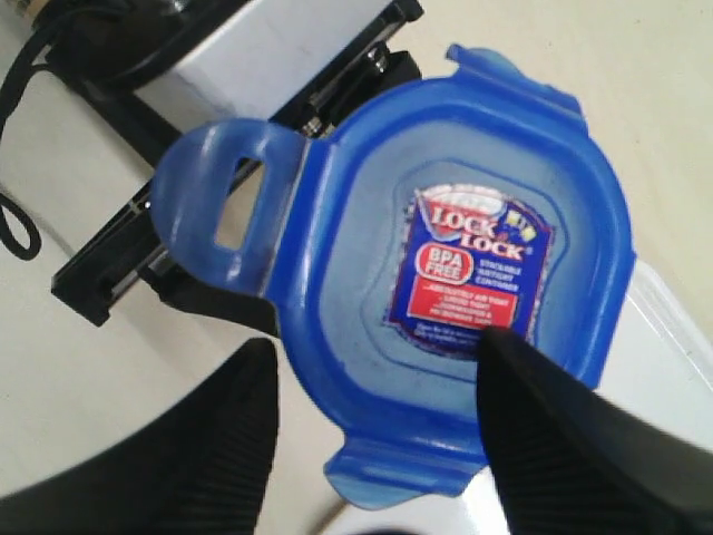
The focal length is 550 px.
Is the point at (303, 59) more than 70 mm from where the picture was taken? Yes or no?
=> Yes.
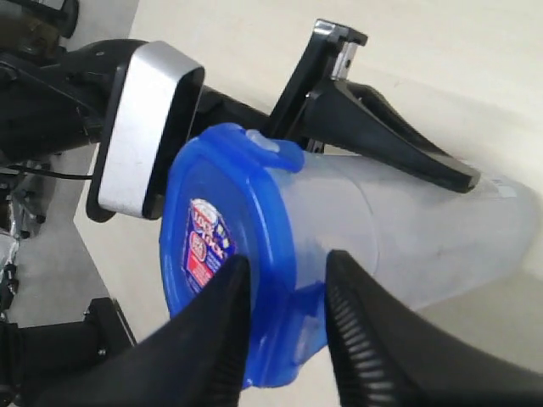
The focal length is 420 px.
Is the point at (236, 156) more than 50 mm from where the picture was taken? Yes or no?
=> Yes.
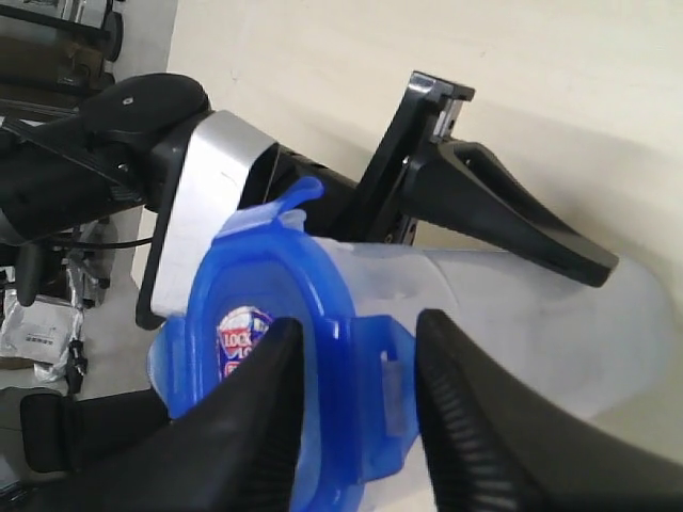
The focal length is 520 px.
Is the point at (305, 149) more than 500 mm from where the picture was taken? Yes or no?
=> No.
